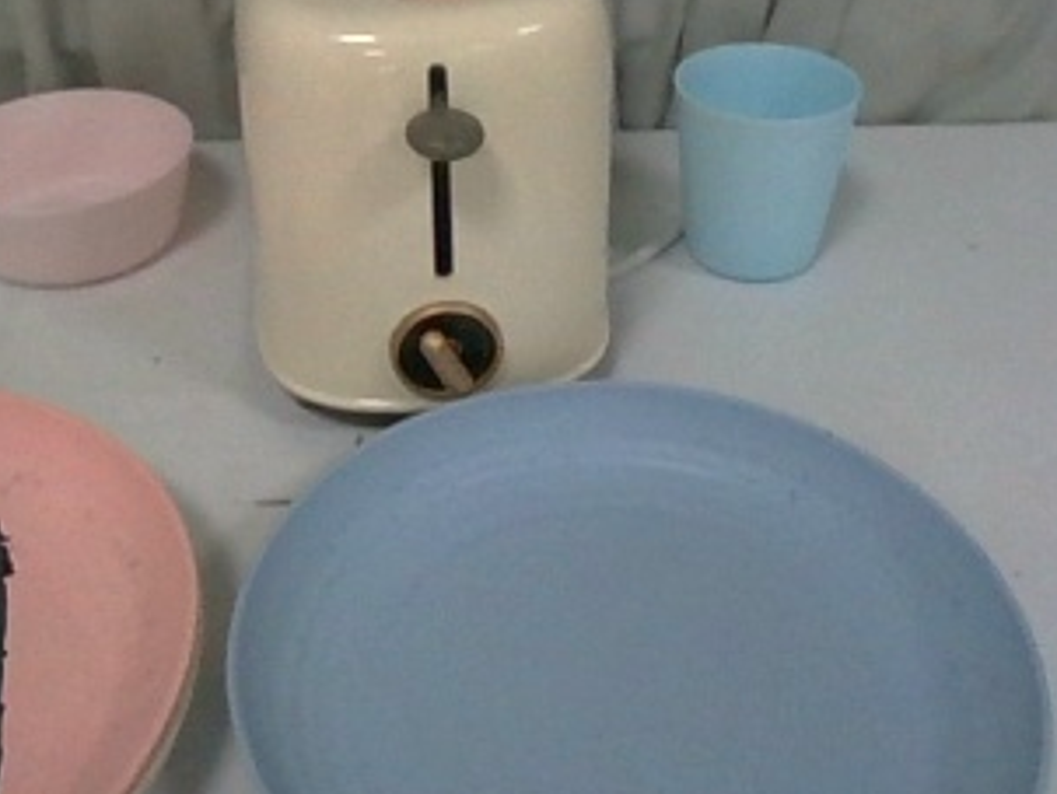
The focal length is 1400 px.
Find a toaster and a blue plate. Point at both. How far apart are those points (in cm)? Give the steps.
Toaster: at (421, 99), depth: about 45.1 cm
Blue plate: at (649, 708), depth: about 40.5 cm
Offset in the image plane: about 19.3 cm
Depth offset = 45.1 - 40.5 = 4.6 cm
Total distance = sqrt(offset in the image plane^2 + depth offset^2) = sqrt(19.3^2 + 4.6^2) = 19.8 cm
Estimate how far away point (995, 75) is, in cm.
70.7
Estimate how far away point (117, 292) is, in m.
0.617
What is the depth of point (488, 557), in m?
0.461
